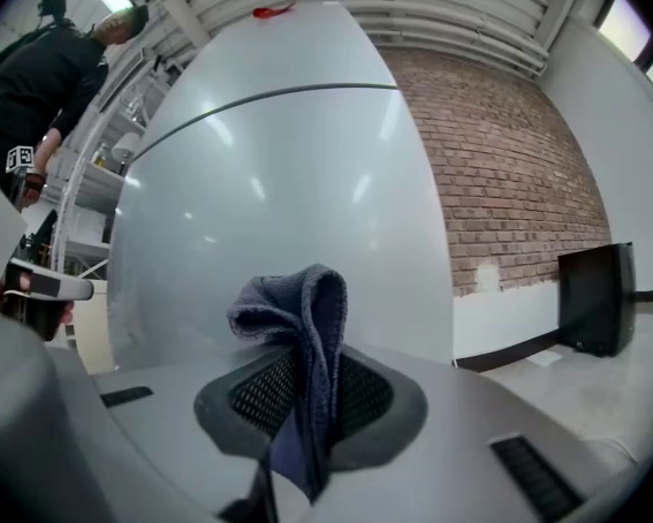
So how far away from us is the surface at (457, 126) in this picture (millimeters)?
754
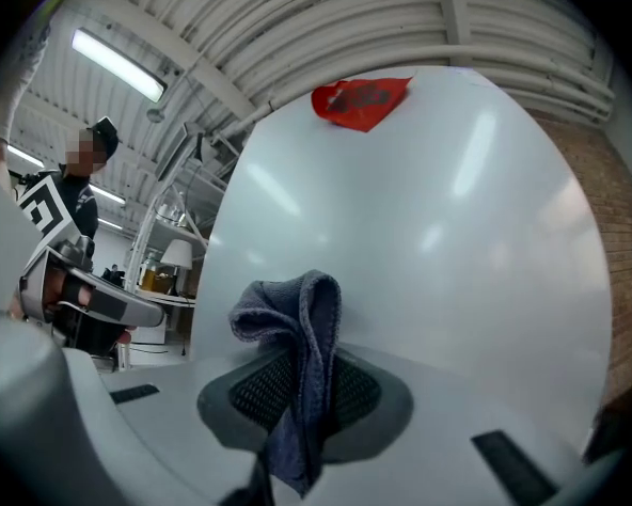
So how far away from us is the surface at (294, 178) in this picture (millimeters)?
191
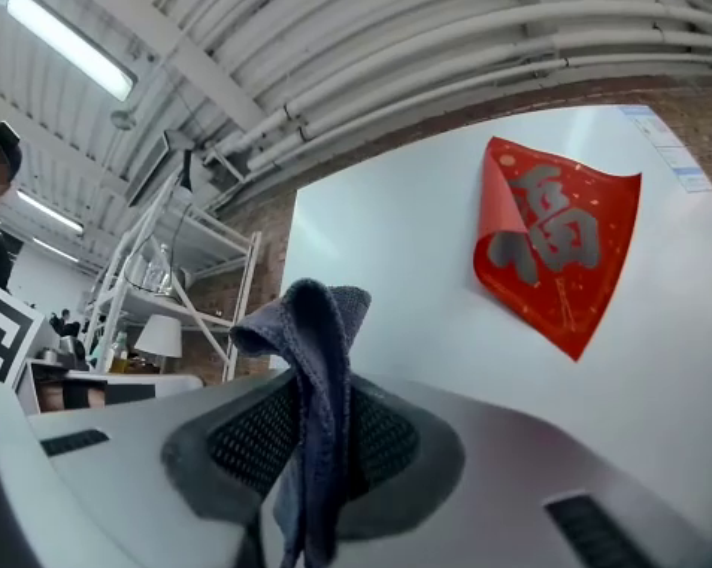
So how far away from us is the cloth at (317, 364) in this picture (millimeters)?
79
